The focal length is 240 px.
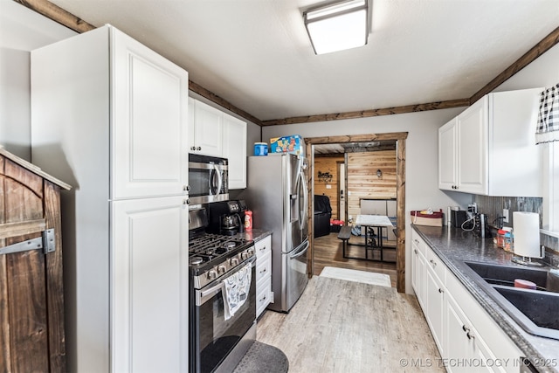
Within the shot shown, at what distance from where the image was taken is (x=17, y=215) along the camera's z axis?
0.95m

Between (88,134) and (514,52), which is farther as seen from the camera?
(514,52)

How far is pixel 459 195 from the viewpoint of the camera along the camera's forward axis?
9.95ft

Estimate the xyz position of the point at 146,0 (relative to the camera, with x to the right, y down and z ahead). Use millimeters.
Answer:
(-747, -1043, 1322)

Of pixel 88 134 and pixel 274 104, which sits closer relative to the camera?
pixel 88 134

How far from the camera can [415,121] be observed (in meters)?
3.18

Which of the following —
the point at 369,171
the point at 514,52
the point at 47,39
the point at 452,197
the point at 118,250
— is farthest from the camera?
the point at 369,171

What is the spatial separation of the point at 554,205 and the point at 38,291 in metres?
3.00

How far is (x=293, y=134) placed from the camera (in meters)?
3.80

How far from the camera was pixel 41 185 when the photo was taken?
39.9 inches

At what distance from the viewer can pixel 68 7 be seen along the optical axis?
1379 mm

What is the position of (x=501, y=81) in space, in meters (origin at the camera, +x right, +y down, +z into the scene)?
(2.11, -0.99, 2.24)

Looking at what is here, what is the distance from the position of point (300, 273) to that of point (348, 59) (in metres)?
2.50

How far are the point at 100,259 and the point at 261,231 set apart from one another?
173 centimetres

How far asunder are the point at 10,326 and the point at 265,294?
2.04m

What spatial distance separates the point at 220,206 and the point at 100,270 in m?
1.46

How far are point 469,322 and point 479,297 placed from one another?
0.80 feet

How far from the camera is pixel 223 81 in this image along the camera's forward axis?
2412 millimetres

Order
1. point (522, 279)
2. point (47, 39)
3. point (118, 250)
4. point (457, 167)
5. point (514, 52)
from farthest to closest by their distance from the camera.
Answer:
point (457, 167) > point (514, 52) > point (522, 279) > point (47, 39) > point (118, 250)

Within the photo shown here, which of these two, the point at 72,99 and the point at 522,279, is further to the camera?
the point at 522,279

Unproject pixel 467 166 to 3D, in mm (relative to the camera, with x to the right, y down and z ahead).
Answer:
(1784, -190, 2234)

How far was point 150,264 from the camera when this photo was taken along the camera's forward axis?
4.09 ft

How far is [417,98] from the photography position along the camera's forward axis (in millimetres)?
2885
